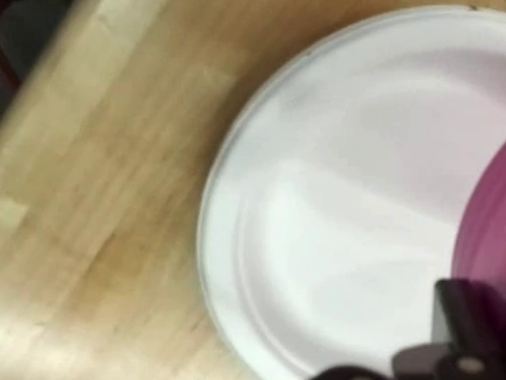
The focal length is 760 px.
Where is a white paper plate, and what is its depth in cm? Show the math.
Pixel: (369, 132)
Endpoints: (248, 365), (468, 7)
Size in pixels = √((468 − 248)² + (365 − 7)²) = 420 px
Real size ≈ 13.7 cm
Depth = focal length × real size ÷ size in pixels = 760 × 13.7 ÷ 420 = 24.8 cm
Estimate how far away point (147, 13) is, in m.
0.224
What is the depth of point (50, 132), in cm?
23.6
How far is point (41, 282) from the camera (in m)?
0.260
